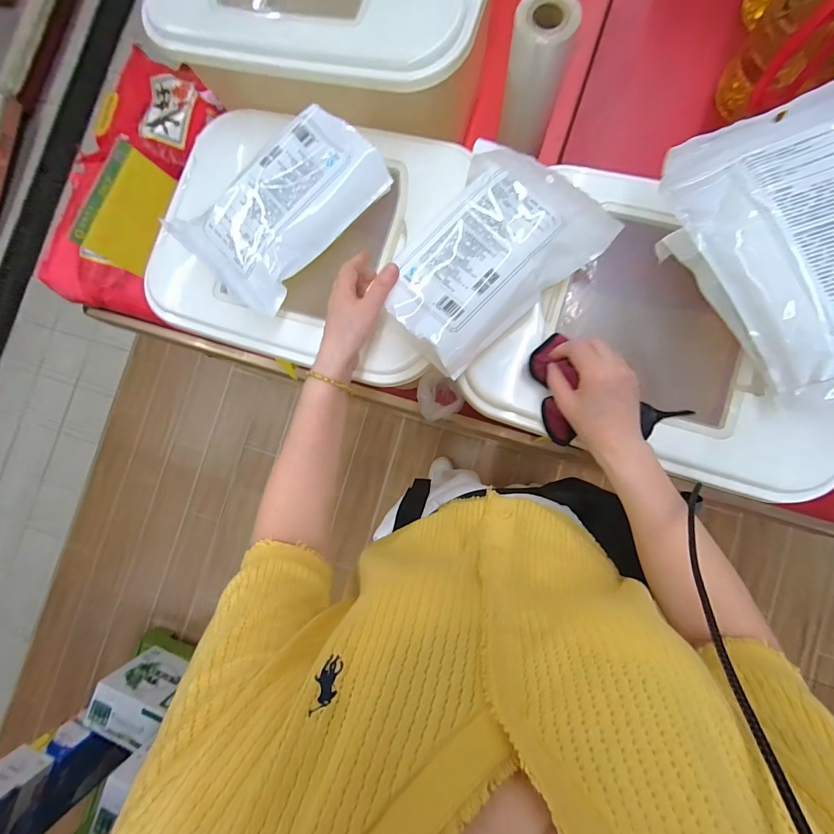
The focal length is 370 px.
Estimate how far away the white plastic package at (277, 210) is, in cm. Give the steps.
Edges: (356, 129), (213, 276)
Real size ≈ 24.9 cm
Size in pixels = sqrt((356 - 213)^2 + (276 - 129)^2) = 205 px
Distance = focal length * real size / size in pixels = 370 * 24.9 / 205 = 44.9 cm
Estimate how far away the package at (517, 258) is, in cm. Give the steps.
Edges: (409, 332), (565, 178)
Real size ≈ 25.0 cm
Size in pixels = sqrt((565 - 409)^2 + (332 - 178)^2) = 219 px
Distance = focal length * real size / size in pixels = 370 * 25.0 / 219 = 42.2 cm
